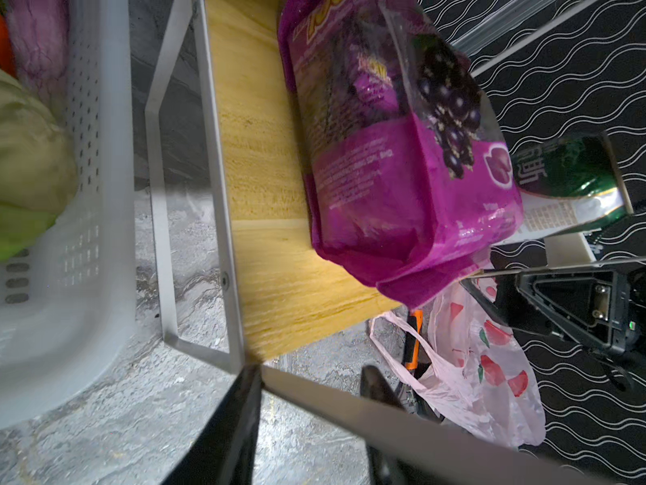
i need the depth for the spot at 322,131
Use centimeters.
13 centimetres.
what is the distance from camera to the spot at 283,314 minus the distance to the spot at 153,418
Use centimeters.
-10 centimetres.
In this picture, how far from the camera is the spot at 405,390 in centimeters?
44 centimetres.
